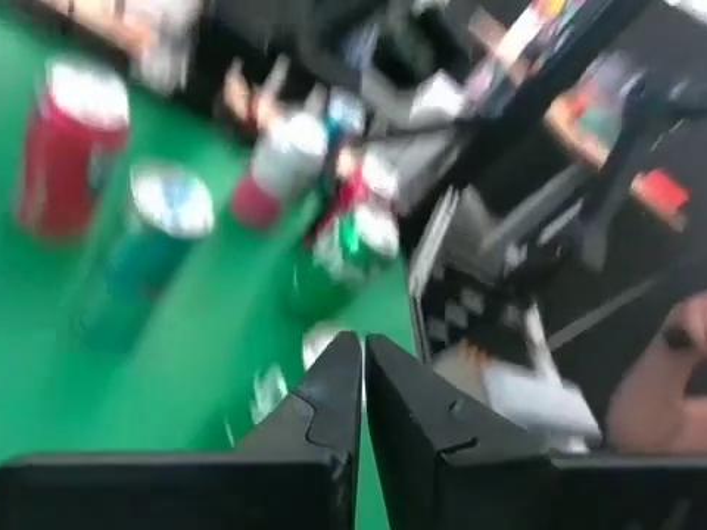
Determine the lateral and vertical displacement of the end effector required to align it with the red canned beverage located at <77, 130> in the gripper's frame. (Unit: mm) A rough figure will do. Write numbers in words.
left: one hundred seventy-three millimetres and up: thirty-five millimetres
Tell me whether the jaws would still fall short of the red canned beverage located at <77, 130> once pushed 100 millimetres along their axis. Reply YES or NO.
YES
